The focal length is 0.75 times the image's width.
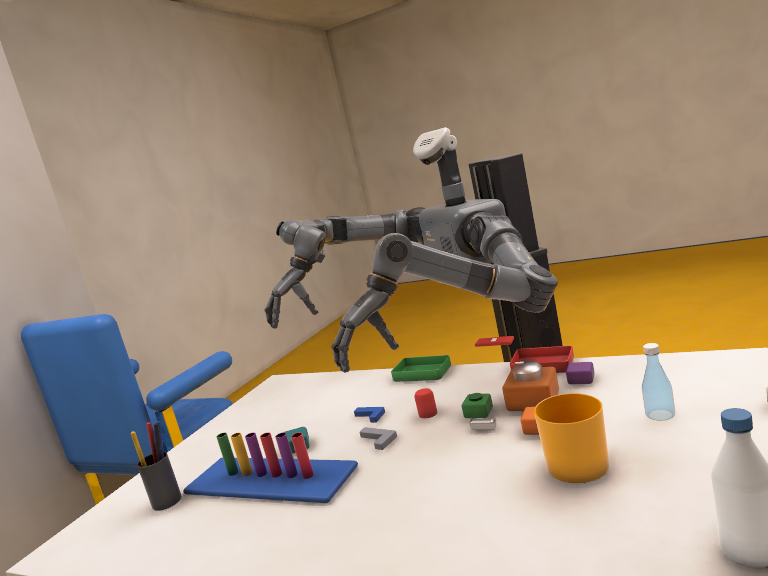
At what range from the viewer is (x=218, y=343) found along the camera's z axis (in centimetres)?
405.3

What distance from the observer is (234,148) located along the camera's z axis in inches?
174.74

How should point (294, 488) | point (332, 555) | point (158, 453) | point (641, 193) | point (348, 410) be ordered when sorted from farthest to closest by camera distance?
point (641, 193) → point (348, 410) → point (158, 453) → point (294, 488) → point (332, 555)

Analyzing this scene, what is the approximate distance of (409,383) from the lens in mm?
1525

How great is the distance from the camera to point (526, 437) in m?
1.13

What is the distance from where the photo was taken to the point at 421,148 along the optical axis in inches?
66.84

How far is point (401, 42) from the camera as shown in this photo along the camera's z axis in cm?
562.4

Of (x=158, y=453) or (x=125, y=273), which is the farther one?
(x=125, y=273)

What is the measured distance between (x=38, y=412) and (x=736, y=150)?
5176 millimetres

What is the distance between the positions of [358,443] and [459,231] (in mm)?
668

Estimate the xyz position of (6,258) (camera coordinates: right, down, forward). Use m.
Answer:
(-1.412, -0.110, 2.180)

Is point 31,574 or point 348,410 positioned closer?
point 31,574

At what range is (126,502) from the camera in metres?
1.25

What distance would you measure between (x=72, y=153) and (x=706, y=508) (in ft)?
11.13

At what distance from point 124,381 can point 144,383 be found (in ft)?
4.96

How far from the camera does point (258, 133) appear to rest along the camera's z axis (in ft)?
15.51

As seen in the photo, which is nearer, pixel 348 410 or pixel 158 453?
pixel 158 453

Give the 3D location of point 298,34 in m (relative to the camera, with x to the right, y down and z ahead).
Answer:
(-0.798, -2.365, 5.440)

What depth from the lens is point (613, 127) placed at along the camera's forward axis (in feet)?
16.72

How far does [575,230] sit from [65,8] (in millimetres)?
4334

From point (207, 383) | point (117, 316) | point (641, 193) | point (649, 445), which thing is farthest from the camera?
point (641, 193)

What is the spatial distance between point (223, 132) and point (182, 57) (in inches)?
22.42

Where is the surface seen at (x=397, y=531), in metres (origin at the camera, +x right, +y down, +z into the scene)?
(0.022, 0.391, 0.936)
